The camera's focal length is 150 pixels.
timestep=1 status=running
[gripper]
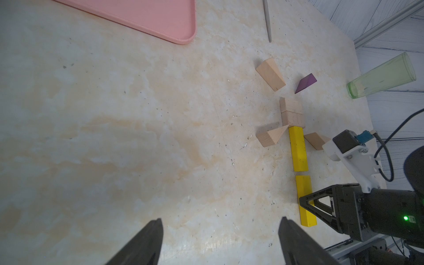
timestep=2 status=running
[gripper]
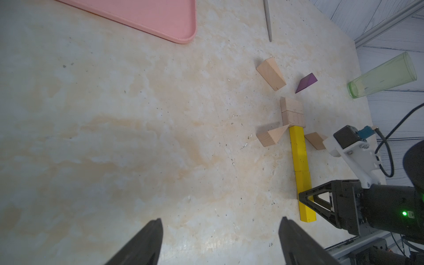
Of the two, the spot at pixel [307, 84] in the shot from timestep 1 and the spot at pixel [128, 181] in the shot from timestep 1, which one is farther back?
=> the spot at pixel [307, 84] in the shot from timestep 1
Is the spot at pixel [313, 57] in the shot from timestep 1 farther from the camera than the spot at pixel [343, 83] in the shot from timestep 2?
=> no
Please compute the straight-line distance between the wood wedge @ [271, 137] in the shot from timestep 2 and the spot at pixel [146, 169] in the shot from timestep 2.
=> ~19.6 cm
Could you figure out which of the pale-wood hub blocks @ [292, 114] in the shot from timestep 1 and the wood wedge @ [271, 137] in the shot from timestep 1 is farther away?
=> the pale-wood hub blocks
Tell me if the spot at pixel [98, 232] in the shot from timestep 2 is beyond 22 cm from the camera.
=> no
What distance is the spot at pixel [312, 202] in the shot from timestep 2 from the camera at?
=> ~26.3 cm
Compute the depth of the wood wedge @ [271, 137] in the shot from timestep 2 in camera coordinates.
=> ~25.3 cm
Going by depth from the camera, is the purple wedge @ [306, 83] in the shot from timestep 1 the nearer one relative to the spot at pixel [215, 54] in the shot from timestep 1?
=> no
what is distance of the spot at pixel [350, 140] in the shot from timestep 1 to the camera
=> ~23.6 cm
